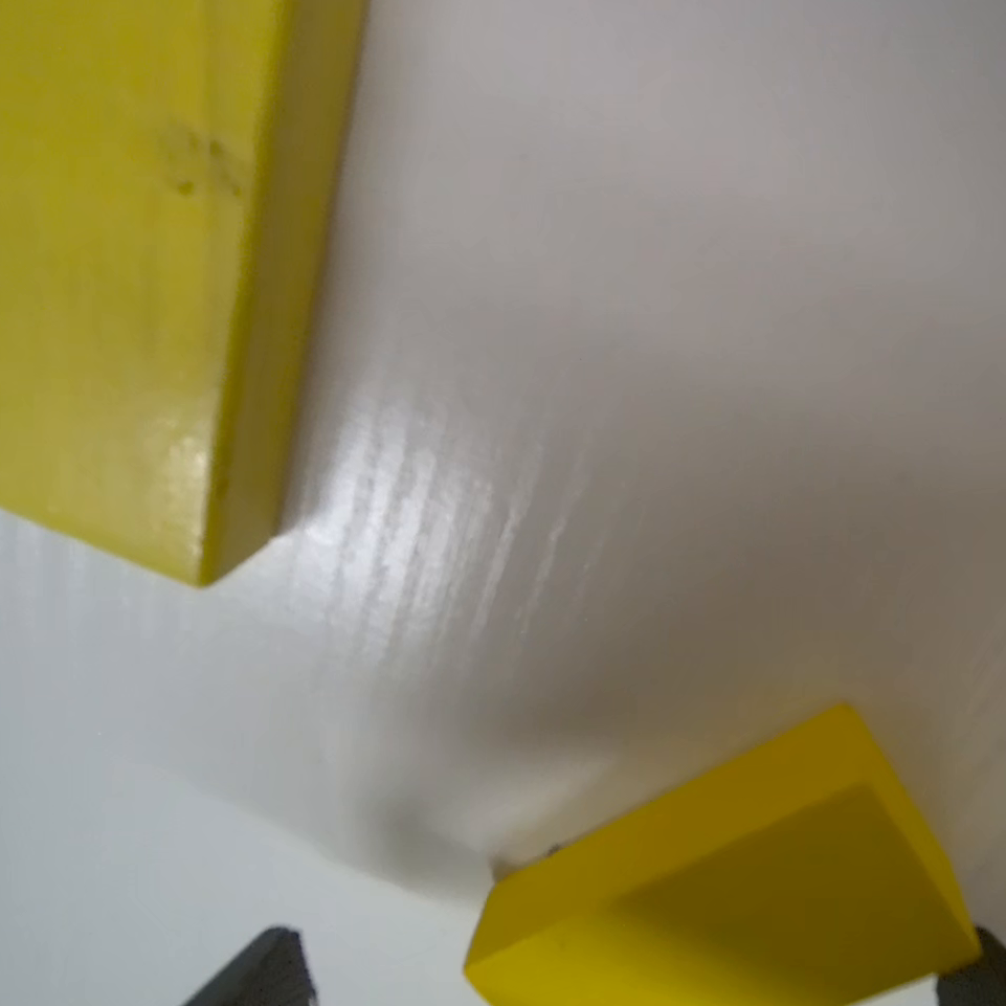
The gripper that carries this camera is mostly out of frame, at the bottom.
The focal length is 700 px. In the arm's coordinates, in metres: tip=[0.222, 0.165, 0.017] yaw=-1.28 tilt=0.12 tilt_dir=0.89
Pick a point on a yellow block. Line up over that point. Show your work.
Yellow block: pixel (761, 899)
Going straight down, the gripper lands at: (609, 984)
Gap right in the picture ≈ 0.018 m
Gap up in the picture ≈ 0.019 m
Picture right, in the arm's axes = (cos(yaw), sin(yaw)) = (cos(-1.28), sin(-1.28)) = (0.287, -0.958)
Picture up, in the arm's axes = (-sin(yaw), cos(yaw)) = (0.958, 0.287)
Move = gap right * picture right + gap up * picture up = 0.018 * (0.287, -0.958) + 0.019 * (0.958, 0.287) = (0.023, -0.012) m
New position = tip + move = (0.222, 0.165) + (0.023, -0.012) = (0.245, 0.153) m
Length of the move = sqrt(0.023^2 + (-0.012)^2) = 0.026 m
Lined up already (within 0.02 m)? 0.026 >= 0.02, so no
